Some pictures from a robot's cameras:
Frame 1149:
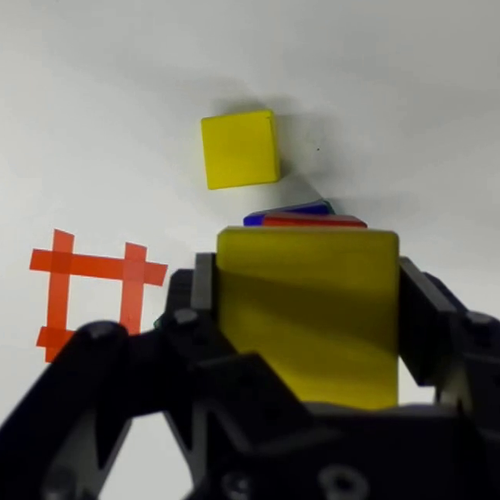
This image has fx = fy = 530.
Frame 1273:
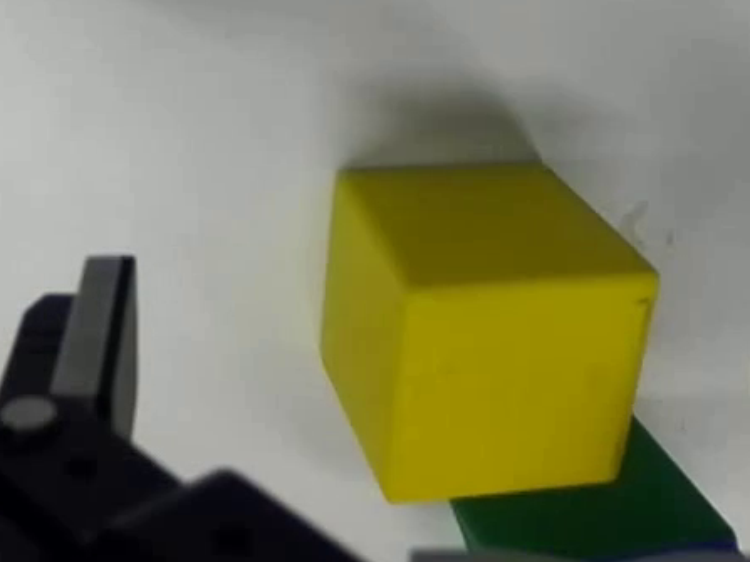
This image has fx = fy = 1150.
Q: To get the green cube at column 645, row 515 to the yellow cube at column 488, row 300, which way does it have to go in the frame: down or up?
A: Up.
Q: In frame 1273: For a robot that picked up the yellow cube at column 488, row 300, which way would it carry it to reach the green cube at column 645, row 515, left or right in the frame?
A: Right.
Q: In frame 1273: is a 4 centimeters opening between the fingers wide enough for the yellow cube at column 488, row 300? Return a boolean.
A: False
